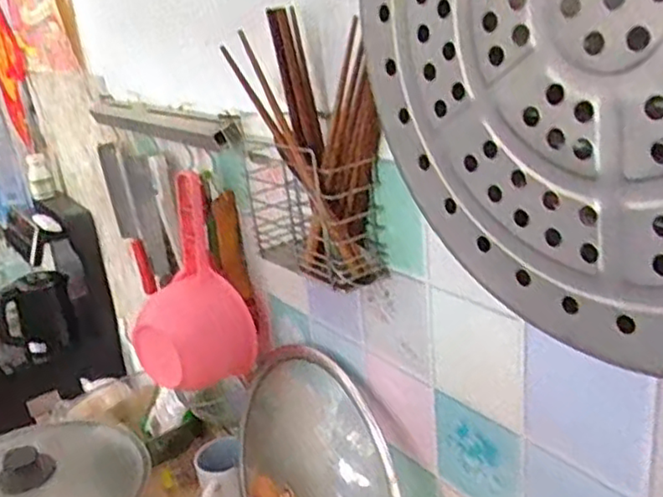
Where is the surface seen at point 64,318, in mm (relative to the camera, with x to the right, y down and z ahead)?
(-589, 154, 1447)

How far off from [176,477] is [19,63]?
1.057 metres

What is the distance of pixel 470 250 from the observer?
332 mm

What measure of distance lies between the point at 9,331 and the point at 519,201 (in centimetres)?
140.0

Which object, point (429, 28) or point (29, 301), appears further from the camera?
point (29, 301)

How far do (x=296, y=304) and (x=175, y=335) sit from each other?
0.469ft

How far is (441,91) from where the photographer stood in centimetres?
31.5

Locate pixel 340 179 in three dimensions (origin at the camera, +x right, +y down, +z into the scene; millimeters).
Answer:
(8, -59, 560)

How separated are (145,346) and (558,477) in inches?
19.61

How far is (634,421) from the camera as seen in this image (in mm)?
405

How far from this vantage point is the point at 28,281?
55.83 inches

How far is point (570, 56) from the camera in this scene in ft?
0.838

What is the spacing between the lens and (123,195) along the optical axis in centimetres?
108.7

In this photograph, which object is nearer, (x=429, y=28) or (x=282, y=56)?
(x=429, y=28)

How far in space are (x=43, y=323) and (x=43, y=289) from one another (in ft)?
0.253

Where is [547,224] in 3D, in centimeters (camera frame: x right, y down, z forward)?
(9.5, -1.0, 28.7)

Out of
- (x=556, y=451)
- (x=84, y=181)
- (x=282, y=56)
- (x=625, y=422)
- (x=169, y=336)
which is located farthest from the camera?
(x=84, y=181)

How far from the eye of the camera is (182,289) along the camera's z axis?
77.8 cm

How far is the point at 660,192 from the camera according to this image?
0.242 meters

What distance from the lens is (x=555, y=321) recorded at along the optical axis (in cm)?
30.0

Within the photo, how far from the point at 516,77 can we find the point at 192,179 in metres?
0.540

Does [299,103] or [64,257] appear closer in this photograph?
[299,103]

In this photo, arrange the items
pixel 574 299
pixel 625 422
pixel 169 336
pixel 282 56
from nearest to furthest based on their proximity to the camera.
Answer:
1. pixel 574 299
2. pixel 625 422
3. pixel 282 56
4. pixel 169 336
